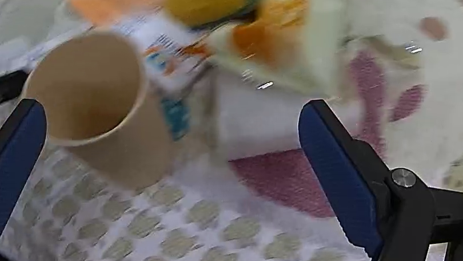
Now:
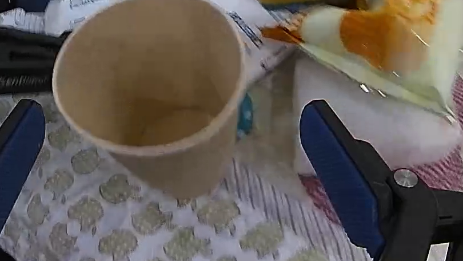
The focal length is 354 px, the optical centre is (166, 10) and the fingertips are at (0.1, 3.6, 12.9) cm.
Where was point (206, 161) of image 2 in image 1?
[147, 158]
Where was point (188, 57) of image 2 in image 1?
[110, 83]
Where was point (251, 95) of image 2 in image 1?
[186, 102]
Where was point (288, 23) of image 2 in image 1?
[201, 40]
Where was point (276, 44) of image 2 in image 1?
[196, 57]
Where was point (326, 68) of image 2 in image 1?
[233, 72]
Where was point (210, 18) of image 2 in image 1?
[123, 51]
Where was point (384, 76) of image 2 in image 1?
[274, 72]
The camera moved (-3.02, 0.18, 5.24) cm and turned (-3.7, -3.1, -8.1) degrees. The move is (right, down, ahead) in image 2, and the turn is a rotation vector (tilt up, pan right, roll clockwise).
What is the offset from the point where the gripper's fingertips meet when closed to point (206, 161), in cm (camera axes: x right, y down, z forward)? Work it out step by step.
Same point in image 1: (147, 158)
Lens distortion: too large to triangulate
Depth by eye ≈ 12.1 cm
Right of the camera ≈ 1.5 cm
Down from the camera ≈ 5.5 cm
Offset = (right, down, depth) − fingertips = (1.5, 5.5, 12.1) − (0.1, 3.6, 12.9) = (1.4, 1.9, -0.8) cm
Between the fingers? maybe
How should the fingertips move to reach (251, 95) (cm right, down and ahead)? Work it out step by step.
Same point in image 1: (186, 102)
Lens distortion: small
Corrected for the turn = (186, 102) rotated by (3.7, 3.1, 8.1) degrees = (193, 82)
Disparity in x = 193 − 251 = -58 px
Pixels from centre = 193 − 166 = 27 px
Depth = (focal length × move right − pixels from centre × move ahead) / disparity = (354 × (-3.02) − 27 × 5.24) / (-58) = (-1069.08 − 141.48) / (-58) = -1210.56 / (-58) = 20.9 cm
Right of the camera ≈ 5.2 cm
Down from the camera ≈ 5.2 cm
Offset = (right, down, depth) − fingertips = (5.2, 5.2, 20.9) − (0.1, 3.6, 12.9) = (5.1, 1.6, 8.0) cm
Between the fingers? no
